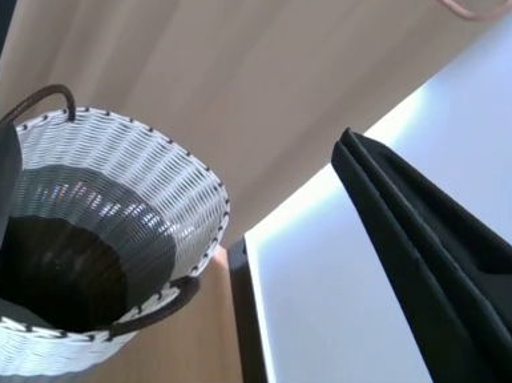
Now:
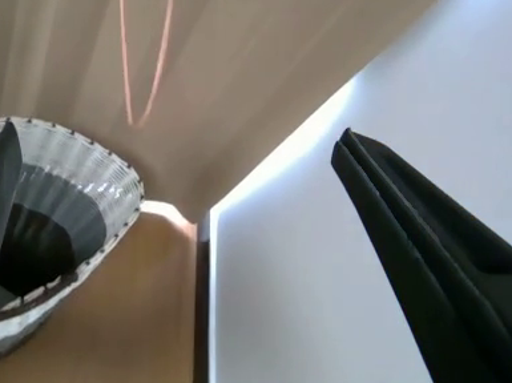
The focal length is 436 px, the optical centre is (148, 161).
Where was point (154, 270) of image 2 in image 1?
[194, 299]
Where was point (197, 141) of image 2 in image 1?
[244, 156]
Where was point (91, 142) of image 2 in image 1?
[170, 143]
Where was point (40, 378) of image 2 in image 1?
out of view
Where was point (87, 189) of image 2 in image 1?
[153, 198]
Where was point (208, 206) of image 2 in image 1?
[244, 229]
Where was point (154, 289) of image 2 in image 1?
[196, 320]
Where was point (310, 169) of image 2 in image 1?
hidden
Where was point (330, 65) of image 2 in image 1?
[400, 70]
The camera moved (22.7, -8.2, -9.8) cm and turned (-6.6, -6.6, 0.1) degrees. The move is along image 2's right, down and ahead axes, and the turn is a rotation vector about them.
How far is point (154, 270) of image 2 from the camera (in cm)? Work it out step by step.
Match in image 1: (194, 299)
Lens distortion: small
Without the rotation = (194, 299) rotated by (6.6, 6.6, -0.1) degrees = (244, 247)
Shift in x = 244 - 154 = 90 px
Pixels from centre = 244 - 148 = 96 px
Depth = (focal length * move right - pixels from centre * move ahead) / shift = (436 * 22.7 - 96 * (-9.8)) / 90 = (9897.2 - (-940.8)) / 90 = 10838 / 90 = 120.4 cm
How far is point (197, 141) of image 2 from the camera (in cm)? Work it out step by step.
Match in image 1: (244, 156)
Lens distortion: small
Without the rotation = (244, 156) rotated by (6.6, 6.6, -0.1) degrees = (299, 104)
Shift in x = 299 - 197 = 102 px
Pixels from centre = 299 - 148 = 151 px
Depth = (focal length * move right - pixels from centre * move ahead) / shift = (436 * 22.7 - 151 * (-9.8)) / 102 = (9897.2 - (-1479.8)) / 102 = 11377 / 102 = 111.5 cm
